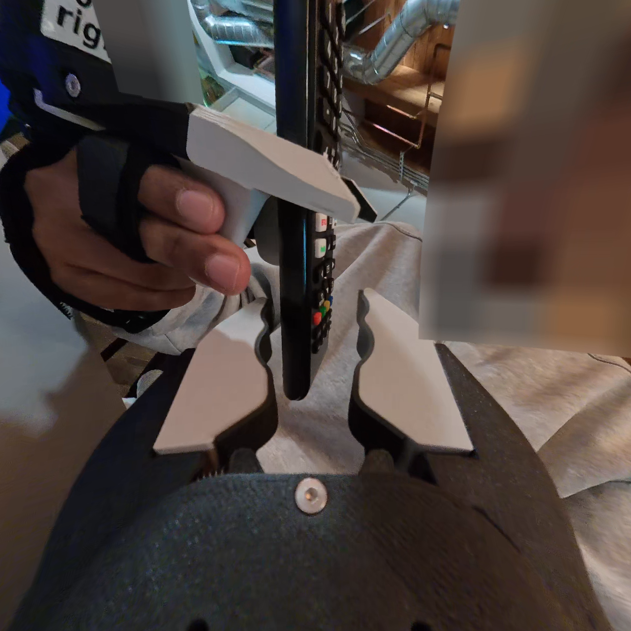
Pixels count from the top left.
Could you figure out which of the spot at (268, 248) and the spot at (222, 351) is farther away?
the spot at (268, 248)
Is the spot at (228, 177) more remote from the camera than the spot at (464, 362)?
no
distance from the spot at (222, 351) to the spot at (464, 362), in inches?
approx. 10.3 inches
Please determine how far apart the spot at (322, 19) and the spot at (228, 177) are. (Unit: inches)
approx. 2.4 inches
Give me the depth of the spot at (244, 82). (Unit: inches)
approx. 130.5 inches
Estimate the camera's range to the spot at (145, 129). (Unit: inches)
approx. 3.2 inches
